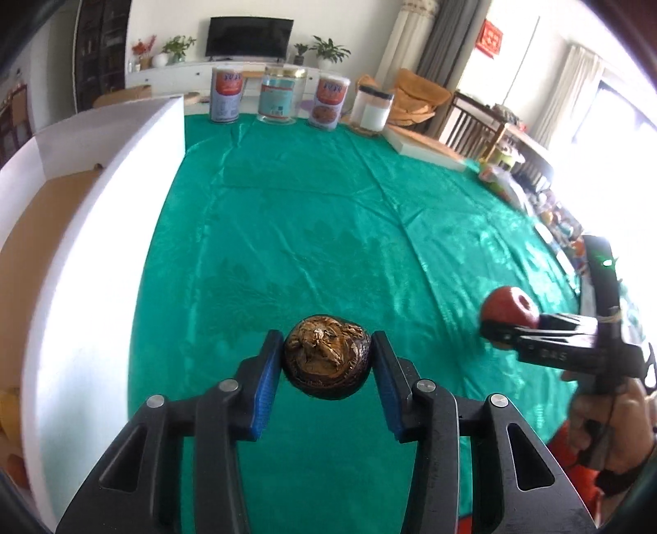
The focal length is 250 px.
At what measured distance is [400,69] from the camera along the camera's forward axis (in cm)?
187.3

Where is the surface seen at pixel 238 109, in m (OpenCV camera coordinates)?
(-0.176, -0.330, 0.417)

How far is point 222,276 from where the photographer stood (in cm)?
21.1

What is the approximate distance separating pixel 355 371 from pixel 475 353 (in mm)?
198

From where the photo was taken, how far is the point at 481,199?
18.82 inches

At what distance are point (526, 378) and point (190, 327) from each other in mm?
360

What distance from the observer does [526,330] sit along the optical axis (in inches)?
6.53

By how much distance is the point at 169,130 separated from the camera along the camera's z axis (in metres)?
0.223

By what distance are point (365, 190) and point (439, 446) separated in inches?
13.75

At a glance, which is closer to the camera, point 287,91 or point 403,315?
point 403,315

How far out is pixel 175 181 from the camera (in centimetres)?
27.4

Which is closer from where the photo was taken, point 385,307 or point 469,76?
point 385,307

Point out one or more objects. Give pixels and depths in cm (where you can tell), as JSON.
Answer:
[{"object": "tall white box", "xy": [102, 205]}, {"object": "glass jar", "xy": [283, 97]}, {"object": "dark brown wrinkled fruit", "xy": [327, 355], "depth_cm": 9.7}, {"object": "white-filled jar", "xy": [372, 110], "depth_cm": 46.7}, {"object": "thick book", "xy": [427, 147], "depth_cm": 51.1}, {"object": "green tablecloth", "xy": [287, 213], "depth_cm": 28.2}]

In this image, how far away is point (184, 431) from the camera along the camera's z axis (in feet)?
0.199

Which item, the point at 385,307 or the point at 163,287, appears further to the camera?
the point at 385,307

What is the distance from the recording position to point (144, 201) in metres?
0.188

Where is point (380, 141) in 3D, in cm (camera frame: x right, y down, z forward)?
(12.7, -30.2, 52.1)

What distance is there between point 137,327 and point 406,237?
308 millimetres
